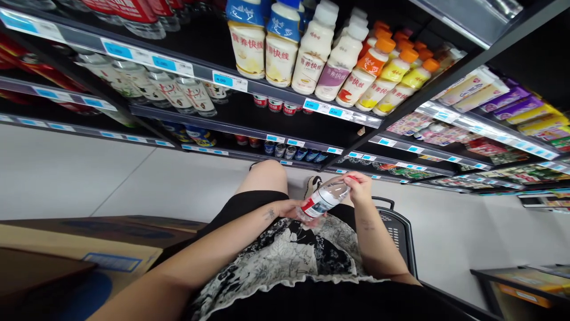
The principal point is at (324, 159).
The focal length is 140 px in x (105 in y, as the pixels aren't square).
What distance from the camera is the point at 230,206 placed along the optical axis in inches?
15.54

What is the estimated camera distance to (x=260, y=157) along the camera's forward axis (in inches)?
39.19

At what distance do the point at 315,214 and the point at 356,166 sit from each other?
0.889m

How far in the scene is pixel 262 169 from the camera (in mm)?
470

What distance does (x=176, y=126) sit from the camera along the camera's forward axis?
675mm

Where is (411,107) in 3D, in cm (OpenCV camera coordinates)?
(25.5, -20.0, 41.4)

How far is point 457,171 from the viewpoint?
3.388ft

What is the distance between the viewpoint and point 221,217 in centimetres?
38.8

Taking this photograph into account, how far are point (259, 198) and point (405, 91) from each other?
580 mm

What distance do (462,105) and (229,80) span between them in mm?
656

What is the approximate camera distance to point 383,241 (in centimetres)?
31.5

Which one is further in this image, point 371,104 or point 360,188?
point 371,104

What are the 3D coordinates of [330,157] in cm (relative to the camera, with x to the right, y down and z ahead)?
(3.9, -1.2, 92.3)

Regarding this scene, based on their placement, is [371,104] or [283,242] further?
[371,104]

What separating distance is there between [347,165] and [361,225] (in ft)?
2.689

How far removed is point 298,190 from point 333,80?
2.802 ft

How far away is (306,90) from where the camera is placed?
0.391 metres

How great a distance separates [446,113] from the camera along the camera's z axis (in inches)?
17.09

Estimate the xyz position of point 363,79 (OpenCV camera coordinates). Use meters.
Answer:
(0.096, -0.258, 0.349)

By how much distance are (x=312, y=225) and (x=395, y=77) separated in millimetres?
523
